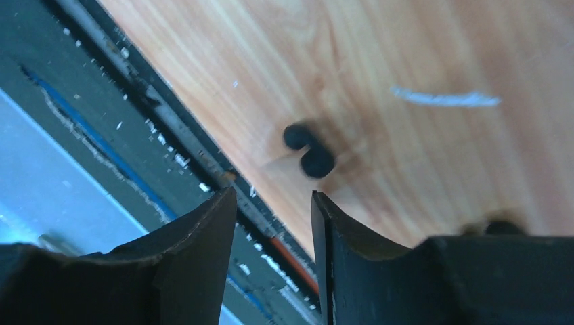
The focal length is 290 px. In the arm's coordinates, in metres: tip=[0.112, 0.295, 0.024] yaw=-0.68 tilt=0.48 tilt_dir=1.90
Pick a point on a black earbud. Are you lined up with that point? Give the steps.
Black earbud: at (317, 159)
Where the gripper would land: (283, 180)
Gap right in the picture: about 0.019 m
Gap up in the picture: about 0.021 m
Picture right, in the arm's axes = (cos(yaw), sin(yaw)) = (cos(-0.68), sin(-0.68)) = (0.778, -0.629)
Picture up, in the arm's axes = (-sin(yaw), cos(yaw)) = (0.629, 0.778)
Move = gap right * picture right + gap up * picture up = 0.019 * (0.778, -0.629) + 0.021 * (0.629, 0.778) = (0.028, 0.004) m
New position = tip + move = (0.112, 0.295) + (0.028, 0.004) = (0.140, 0.299) m
Length of the move = sqrt(0.028^2 + 0.004^2) = 0.028 m
Lined up (within 0.02 m)? 0.028 >= 0.02, so no
